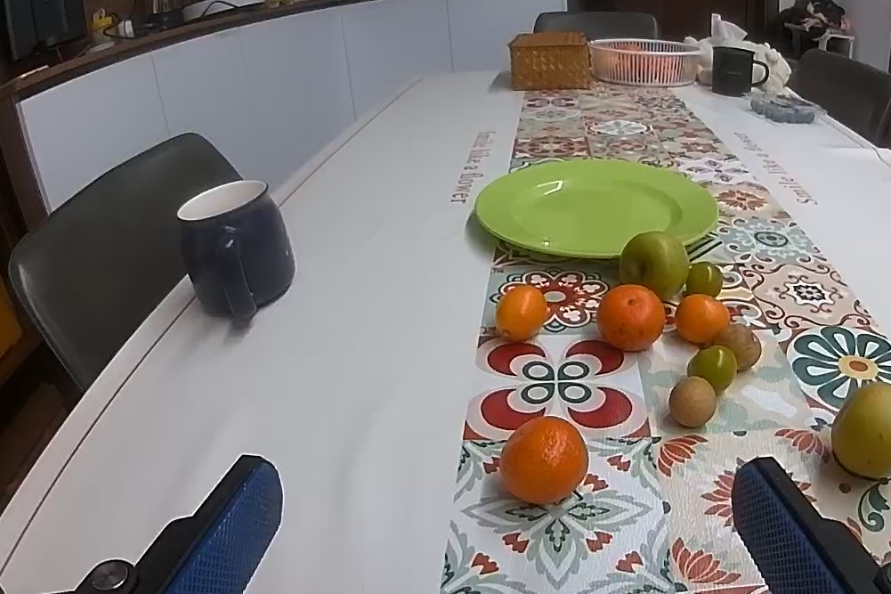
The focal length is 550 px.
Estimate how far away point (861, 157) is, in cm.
66.3
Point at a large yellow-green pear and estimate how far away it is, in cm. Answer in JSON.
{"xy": [876, 431], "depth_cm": 21.0}
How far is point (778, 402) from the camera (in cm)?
28.5
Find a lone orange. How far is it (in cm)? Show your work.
Pixel: (542, 459)
Opposite edges: (526, 503), (563, 419)
Size in the image = sqrt((563 - 526)^2 + (503 - 419)^2) = 92 px
Physical size: about 4.1 cm
Depth = focal length * physical size / size in the image = 550 * 4.1 / 92 = 24.5 cm
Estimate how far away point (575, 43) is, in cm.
97.4
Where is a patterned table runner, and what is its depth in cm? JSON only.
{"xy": [558, 591], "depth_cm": 20.4}
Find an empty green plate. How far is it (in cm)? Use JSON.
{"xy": [595, 207], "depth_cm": 50.7}
